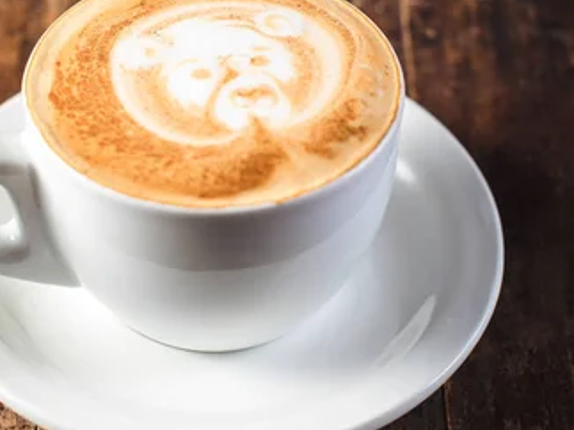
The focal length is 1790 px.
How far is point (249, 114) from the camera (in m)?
0.436
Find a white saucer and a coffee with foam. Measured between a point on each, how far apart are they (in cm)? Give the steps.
White saucer: pixel (246, 386), depth ≈ 45.6 cm
Coffee with foam: pixel (214, 87), depth ≈ 44.2 cm
Difference across the image ≈ 7.6 cm
Depth difference = 45.6 - 44.2 = 1.4 cm
Total distance = √(difference across the image² + depth difference²) = √(7.6² + 1.4²) = 7.7 cm
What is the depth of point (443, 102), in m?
0.571
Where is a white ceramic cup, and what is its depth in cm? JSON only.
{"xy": [157, 238], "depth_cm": 42.5}
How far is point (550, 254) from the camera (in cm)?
51.9
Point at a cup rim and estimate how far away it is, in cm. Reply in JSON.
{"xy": [217, 207], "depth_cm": 41.7}
